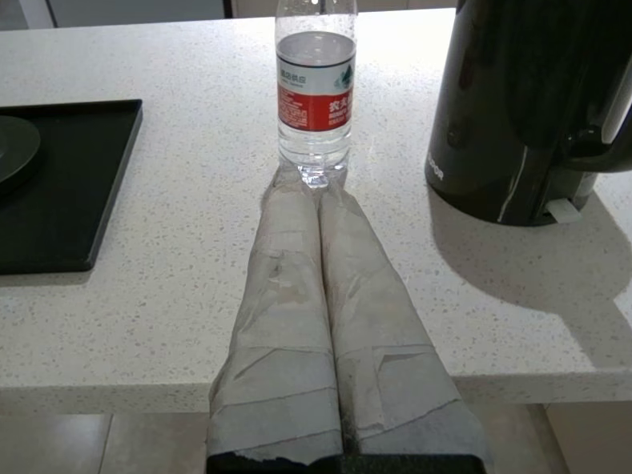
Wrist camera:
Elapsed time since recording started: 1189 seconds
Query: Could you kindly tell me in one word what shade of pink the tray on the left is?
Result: Black
Query: Judging from the image, how far is the spot at (577, 395) from the spot at (245, 98) (mm)?
Result: 416
Query: When you look at this picture and think about how far things are from the camera, which would you say is nearer, the spot at (146, 319) or the spot at (108, 47)?
Result: spot at (146, 319)
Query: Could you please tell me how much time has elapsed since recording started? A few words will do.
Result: 1189 seconds
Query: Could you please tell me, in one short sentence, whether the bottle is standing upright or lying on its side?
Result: The bottle is standing upright.
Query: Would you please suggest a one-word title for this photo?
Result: Countertop
Query: Which is at less depth: the spot at (183, 161) or the bottle located at (315, 77)?
Result: bottle located at (315, 77)
